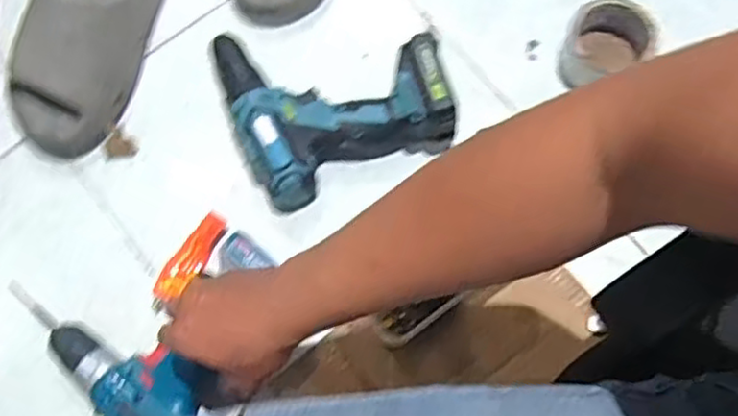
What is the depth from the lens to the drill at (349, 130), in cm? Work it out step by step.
Edges: (228, 116), (458, 116)
Real span across the line of sight ≈ 23.3 cm
Span in pixels = 458 - 228 = 230 px
Focal length ≈ 700 px
Distance from the camera = focal length * real span / span in pixels = 700 * 23.3 / 230 = 70.9 cm
